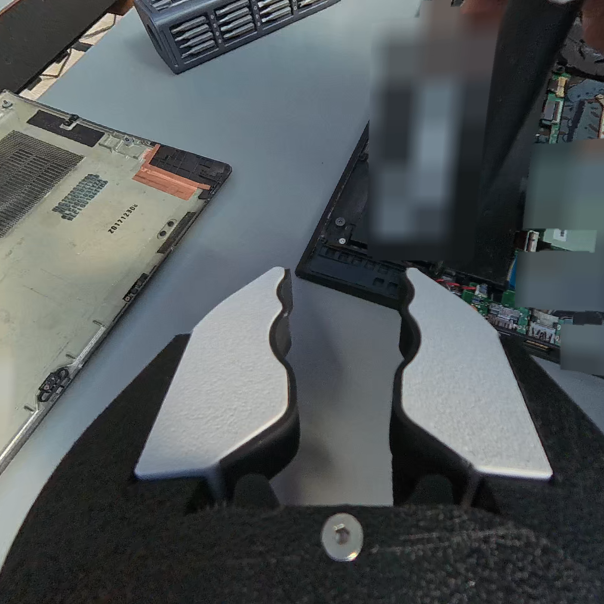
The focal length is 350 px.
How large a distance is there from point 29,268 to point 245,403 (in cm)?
21.9

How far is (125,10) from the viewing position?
361 millimetres

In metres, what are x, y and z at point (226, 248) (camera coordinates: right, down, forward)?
(-0.043, -0.033, 0.220)

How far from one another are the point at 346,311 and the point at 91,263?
0.512 ft

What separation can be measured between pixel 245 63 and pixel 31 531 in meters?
0.327

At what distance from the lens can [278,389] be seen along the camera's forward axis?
78 mm

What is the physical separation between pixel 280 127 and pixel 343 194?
0.082 meters

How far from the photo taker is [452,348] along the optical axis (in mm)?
83

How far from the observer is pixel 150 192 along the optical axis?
245mm

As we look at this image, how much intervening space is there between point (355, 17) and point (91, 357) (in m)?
0.338

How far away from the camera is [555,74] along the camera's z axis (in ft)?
0.747

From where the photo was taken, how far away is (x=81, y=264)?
0.227m

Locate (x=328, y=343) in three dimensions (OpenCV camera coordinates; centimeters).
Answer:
(1.7, 2.2, 18.6)

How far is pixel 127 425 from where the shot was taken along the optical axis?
74 millimetres

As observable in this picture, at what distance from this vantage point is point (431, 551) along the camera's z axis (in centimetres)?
4.6

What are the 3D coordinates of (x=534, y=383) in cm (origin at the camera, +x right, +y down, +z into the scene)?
(5.3, 1.8, 7.2)

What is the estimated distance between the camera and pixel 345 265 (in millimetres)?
197

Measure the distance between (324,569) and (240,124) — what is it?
0.907ft
